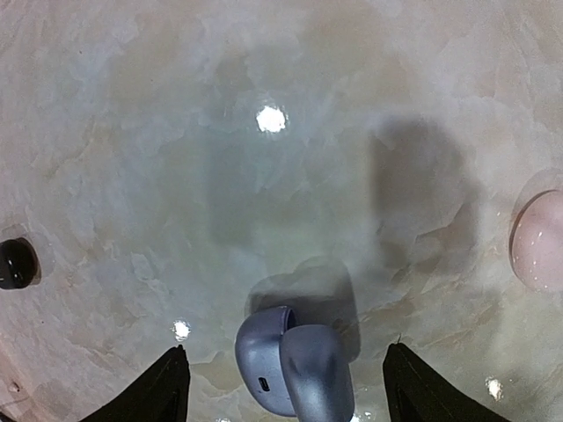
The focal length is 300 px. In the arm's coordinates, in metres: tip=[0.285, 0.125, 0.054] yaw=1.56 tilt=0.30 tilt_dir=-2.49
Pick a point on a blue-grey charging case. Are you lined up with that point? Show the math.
Blue-grey charging case: at (295, 374)
Where the gripper would land: (294, 336)
Offset right in the image: about 0.001 m
Offset up in the image: about -0.014 m
Image right, in the arm's axes = (cos(yaw), sin(yaw)) = (cos(1.56), sin(1.56)) = (0.011, 1.000)
Image up, in the arm's axes = (-sin(yaw), cos(yaw)) = (-1.000, 0.011)
Move = offset right * image right + offset up * image up = 0.001 * (0.011, 1.000) + (-0.014) * (-1.000, 0.011) = (0.014, 0.001) m
Goal = tip + move = (0.285, 0.125) + (0.014, 0.001) = (0.299, 0.126) m
Distance to move = sqrt(0.014^2 + 0.001^2) = 0.014 m
Lined up (within 0.02 m)? 0.014 < 0.02, so yes
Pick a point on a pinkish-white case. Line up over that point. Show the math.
Pinkish-white case: at (538, 242)
Where the gripper would land: (294, 336)
Offset right in the image: about 0.113 m
Offset up in the image: about 0.033 m
Image right, in the arm's axes = (cos(yaw), sin(yaw)) = (cos(1.56), sin(1.56)) = (0.011, 1.000)
Image up, in the arm's axes = (-sin(yaw), cos(yaw)) = (-1.000, 0.011)
Move = offset right * image right + offset up * image up = 0.113 * (0.011, 1.000) + 0.033 * (-1.000, 0.011) = (-0.032, 0.113) m
Goal = tip + move = (0.285, 0.125) + (-0.032, 0.113) = (0.253, 0.238) m
Distance to move = sqrt((-0.032)^2 + 0.113^2) = 0.117 m
Lined up to begin with (within 0.02 m)? 0.117 >= 0.02, so no
